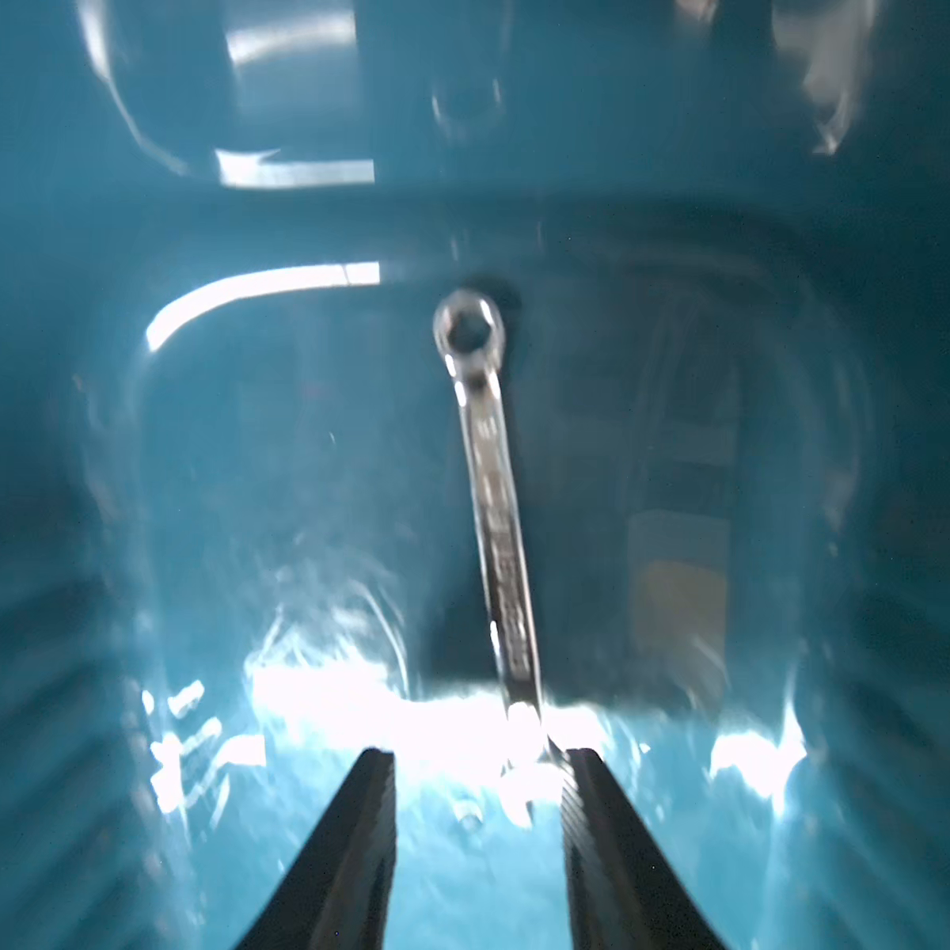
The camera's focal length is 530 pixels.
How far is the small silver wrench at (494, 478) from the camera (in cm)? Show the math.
True size ≈ 8.8 cm
Opposite edges: (461, 289), (545, 760)
Size in pixels = √((545 − 461)² + (760 − 289)²) = 478 px
Distance = focal length × true size ÷ size in pixels = 530 × 8.8 ÷ 478 = 9.8 cm
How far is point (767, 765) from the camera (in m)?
0.11
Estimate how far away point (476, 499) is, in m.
0.10
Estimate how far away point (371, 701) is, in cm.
11.0
